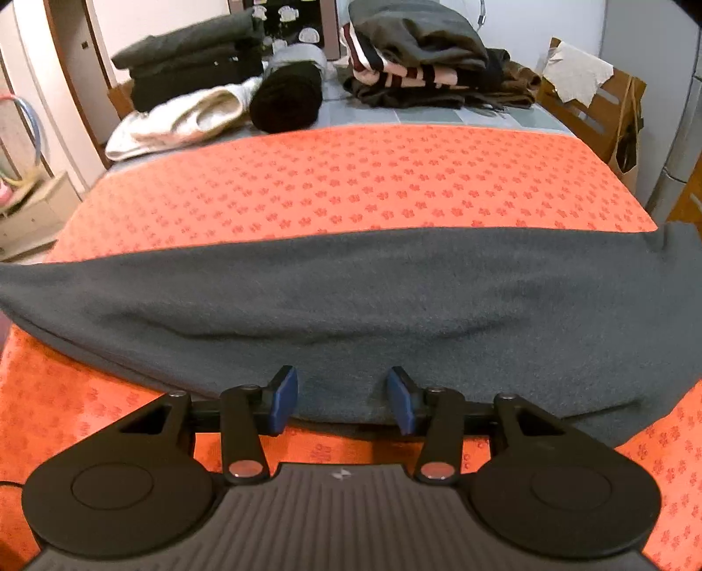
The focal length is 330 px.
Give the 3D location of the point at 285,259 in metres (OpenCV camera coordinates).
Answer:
(-0.041, -0.024, 0.223)

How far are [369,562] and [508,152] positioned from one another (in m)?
0.428

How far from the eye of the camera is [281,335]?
175 mm

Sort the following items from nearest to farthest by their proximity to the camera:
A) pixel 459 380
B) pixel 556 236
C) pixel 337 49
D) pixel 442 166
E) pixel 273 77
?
1. pixel 459 380
2. pixel 556 236
3. pixel 442 166
4. pixel 273 77
5. pixel 337 49

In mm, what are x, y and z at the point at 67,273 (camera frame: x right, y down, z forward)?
(-263, -20, 226)

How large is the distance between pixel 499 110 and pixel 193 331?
0.540 meters

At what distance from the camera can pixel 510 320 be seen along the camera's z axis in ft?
0.602

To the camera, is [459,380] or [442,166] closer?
[459,380]

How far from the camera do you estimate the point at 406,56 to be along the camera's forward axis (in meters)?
0.346

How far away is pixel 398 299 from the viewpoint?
0.193m

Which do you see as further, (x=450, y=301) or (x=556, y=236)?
(x=556, y=236)

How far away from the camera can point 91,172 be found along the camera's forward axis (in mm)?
2024

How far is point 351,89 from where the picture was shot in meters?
0.466

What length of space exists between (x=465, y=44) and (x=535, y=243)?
0.333 m

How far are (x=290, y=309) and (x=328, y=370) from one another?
0.042 meters

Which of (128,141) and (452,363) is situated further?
(128,141)

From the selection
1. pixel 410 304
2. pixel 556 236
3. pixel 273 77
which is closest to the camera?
pixel 410 304

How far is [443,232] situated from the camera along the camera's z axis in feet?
0.770

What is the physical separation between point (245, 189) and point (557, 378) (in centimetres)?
32.5

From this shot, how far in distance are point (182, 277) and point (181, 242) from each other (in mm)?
89

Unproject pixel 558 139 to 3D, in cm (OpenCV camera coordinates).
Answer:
(32.5, -23.5, 37.4)

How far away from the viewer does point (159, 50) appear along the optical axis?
0.356 m

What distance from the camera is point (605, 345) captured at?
0.152 meters
